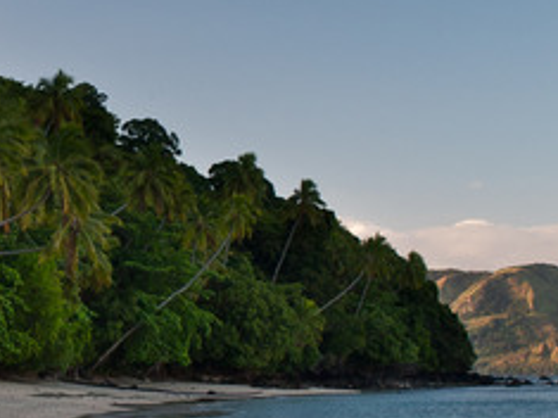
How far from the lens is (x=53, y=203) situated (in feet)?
171

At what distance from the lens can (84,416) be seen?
120 ft

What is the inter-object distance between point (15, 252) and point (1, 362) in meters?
6.01

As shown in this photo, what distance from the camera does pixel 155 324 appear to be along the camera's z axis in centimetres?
6424

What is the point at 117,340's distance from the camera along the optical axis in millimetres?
63110

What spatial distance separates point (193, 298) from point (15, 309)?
78.2 ft

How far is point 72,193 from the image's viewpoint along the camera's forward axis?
50751 mm

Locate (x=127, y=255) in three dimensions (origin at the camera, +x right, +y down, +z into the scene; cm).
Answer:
(-909, 279, 6823)

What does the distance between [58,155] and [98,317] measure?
44.2ft

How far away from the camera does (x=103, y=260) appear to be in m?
56.0

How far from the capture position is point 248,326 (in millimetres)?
76411

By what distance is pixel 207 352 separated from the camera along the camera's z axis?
76630mm

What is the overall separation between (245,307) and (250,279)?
3.75m

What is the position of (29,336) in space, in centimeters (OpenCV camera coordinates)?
(-1065, 548, 4852)

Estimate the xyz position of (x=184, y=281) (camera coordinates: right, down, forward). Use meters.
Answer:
(-5.65, 4.24, 67.76)

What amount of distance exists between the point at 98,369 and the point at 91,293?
535 centimetres

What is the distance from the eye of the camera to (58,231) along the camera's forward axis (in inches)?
2025
